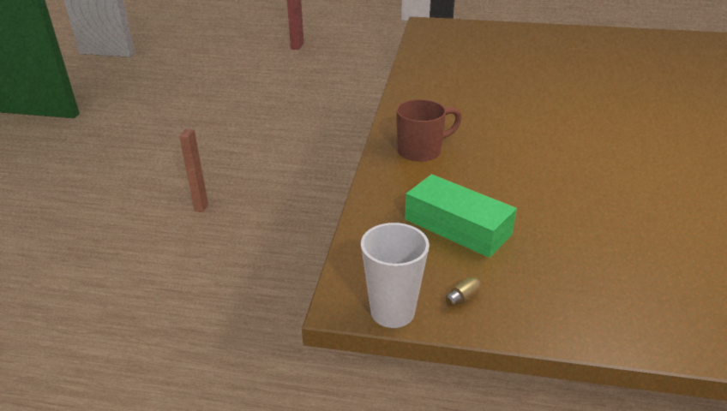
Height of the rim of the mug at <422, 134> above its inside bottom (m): 0.07
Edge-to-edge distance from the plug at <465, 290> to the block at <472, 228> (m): 0.06
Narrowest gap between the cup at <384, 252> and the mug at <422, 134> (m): 0.28
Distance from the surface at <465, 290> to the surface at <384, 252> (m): 0.10
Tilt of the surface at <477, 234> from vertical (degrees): 0
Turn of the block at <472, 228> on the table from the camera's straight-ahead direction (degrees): 51
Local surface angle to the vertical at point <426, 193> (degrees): 90
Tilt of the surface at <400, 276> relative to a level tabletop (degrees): 84
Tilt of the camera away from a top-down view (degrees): 55
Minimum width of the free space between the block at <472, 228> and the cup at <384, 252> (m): 0.12
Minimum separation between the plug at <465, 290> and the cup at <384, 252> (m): 0.03
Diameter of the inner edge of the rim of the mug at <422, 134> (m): 0.07
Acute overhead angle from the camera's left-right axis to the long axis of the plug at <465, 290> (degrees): 41
